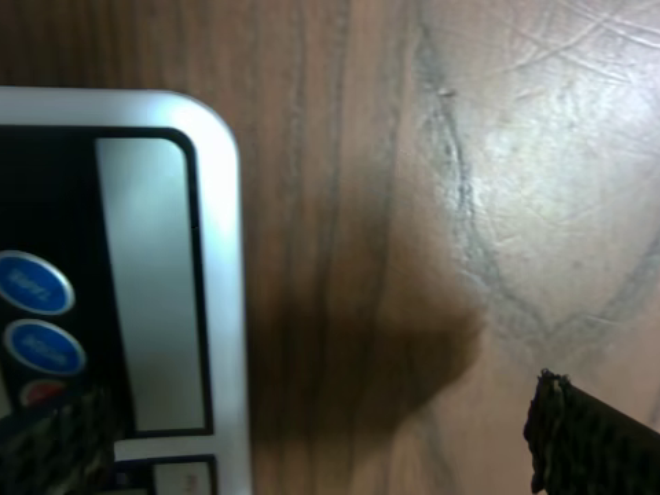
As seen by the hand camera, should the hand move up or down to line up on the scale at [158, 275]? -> up
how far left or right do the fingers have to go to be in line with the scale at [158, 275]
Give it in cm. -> 3.2 to the left
